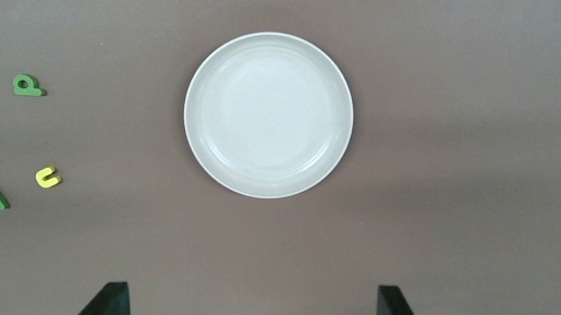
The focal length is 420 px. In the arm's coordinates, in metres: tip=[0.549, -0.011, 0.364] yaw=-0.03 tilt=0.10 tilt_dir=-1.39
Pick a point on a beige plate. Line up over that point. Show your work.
Beige plate: pixel (269, 116)
Going straight down, the gripper lands at: (266, 128)
Offset right in the picture ≈ 0.004 m
Offset up in the picture ≈ 0.015 m
Picture right, in the arm's axes = (cos(yaw), sin(yaw)) = (cos(-0.03), sin(-0.03)) = (1.000, -0.030)
Picture up, in the arm's axes = (-sin(yaw), cos(yaw)) = (0.030, 1.000)
Move = offset right * picture right + offset up * picture up = 0.004 * (1.000, -0.030) + 0.015 * (0.030, 1.000) = (0.004, 0.015) m
Target = tip + move = (0.549, -0.011) + (0.004, 0.015) = (0.553, 0.004) m
Length of the move = sqrt(0.004^2 + 0.015^2) = 0.016 m
Lined up to begin with (within 0.02 m)? 0.016 < 0.02, so yes
